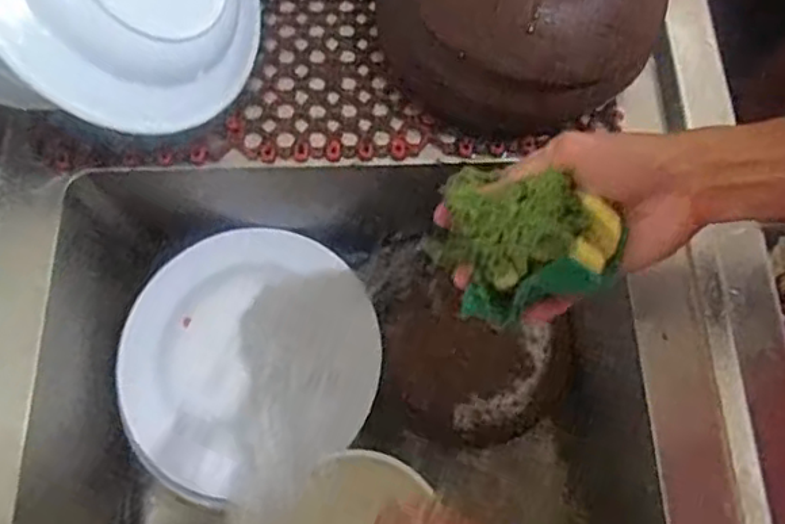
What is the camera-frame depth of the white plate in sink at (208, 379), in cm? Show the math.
Edge pixels: (222, 232), (222, 510)
Actual size across the view ≈ 24.8 cm
Size in pixels = 510 - 232 = 278 px
Focal length ≈ 770 px
Depth = focal length · actual size / size in pixels = 770 · 24.8 / 278 = 68.7 cm
